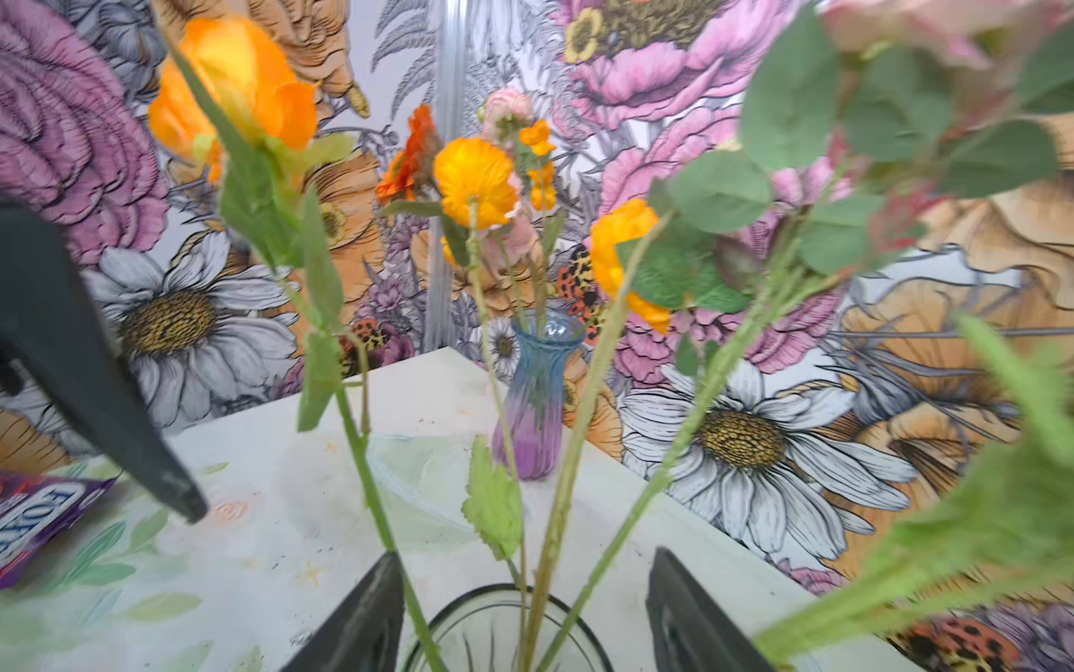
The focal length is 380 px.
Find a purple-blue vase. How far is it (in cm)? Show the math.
Pixel: (535, 395)
Edges: (534, 479), (550, 310)
Apparent size = √((550 − 534)² + (479 − 310)²) = 170 px
Actual size ≈ 23.3 cm
Distance = focal length × actual size / apparent size = 380 × 23.3 / 170 = 52.1 cm
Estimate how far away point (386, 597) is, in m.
0.077
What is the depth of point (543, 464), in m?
0.554
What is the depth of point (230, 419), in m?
0.569
